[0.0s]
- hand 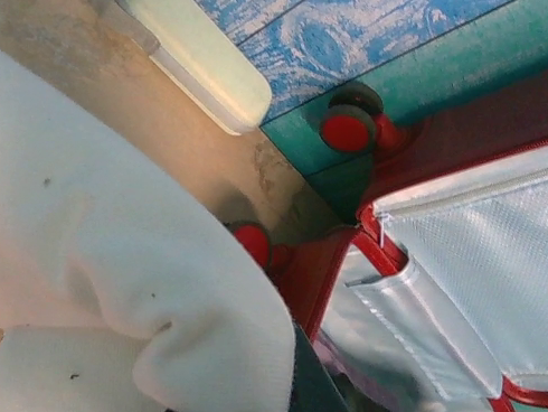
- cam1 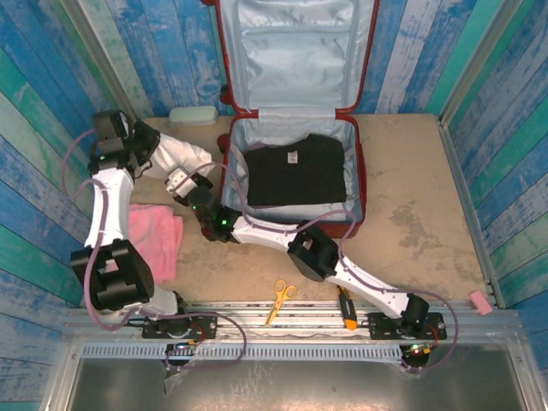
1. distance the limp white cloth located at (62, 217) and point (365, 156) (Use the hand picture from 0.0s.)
45.9 centimeters.
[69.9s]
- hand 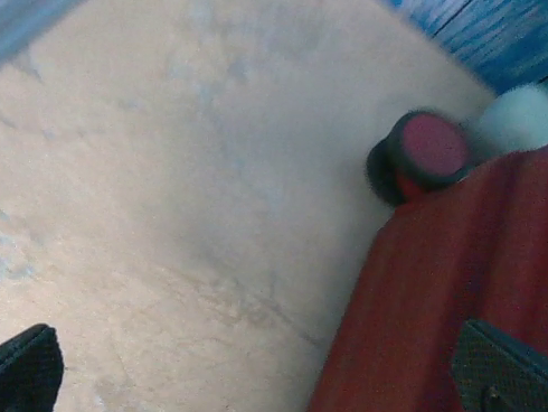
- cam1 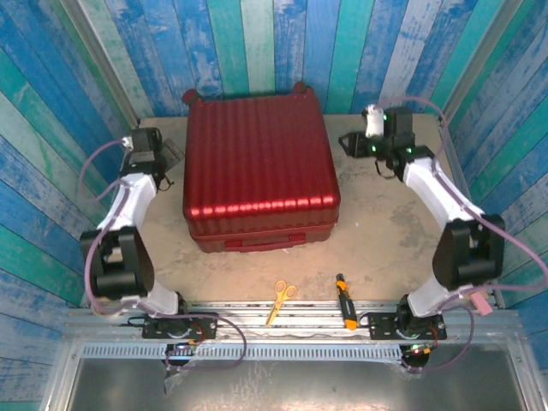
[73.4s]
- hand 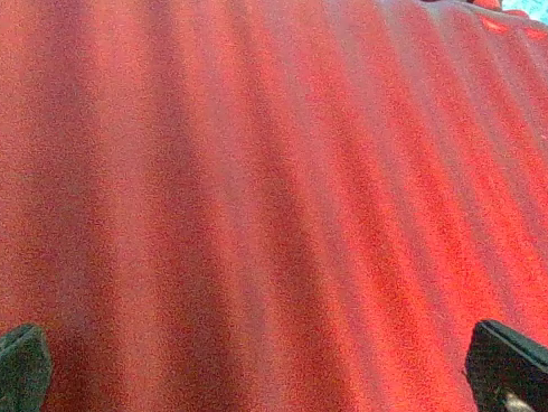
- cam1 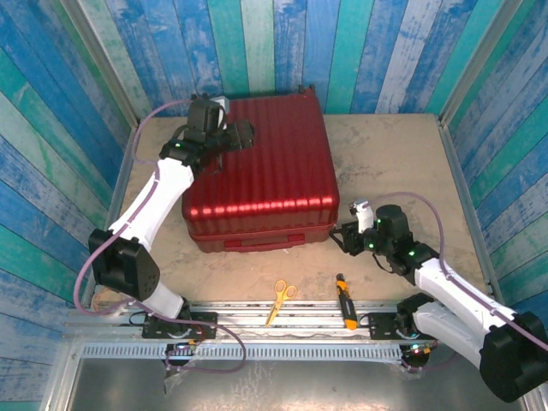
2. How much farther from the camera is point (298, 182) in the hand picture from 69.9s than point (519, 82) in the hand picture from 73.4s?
8.4 centimeters.
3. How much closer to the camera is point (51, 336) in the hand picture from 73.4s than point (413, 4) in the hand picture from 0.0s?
27.9 centimeters.
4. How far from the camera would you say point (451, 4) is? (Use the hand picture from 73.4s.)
22.1 centimeters.
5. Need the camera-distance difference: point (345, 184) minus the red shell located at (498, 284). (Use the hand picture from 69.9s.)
14.4 centimeters.
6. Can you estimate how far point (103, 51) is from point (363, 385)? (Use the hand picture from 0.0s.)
45.5 centimeters.
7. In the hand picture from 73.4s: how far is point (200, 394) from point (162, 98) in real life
8.6 centimeters.
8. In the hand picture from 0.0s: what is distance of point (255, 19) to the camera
42.9 centimeters.
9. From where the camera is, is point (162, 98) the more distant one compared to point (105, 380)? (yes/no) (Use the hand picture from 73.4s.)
Yes.
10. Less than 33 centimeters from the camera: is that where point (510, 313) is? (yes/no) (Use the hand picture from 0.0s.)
No.
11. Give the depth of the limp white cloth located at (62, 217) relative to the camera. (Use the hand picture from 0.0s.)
9.5 centimeters.
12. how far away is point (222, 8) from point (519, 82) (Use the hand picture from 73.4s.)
14.9 centimeters.
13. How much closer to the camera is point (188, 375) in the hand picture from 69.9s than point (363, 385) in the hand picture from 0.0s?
27.9 centimeters.
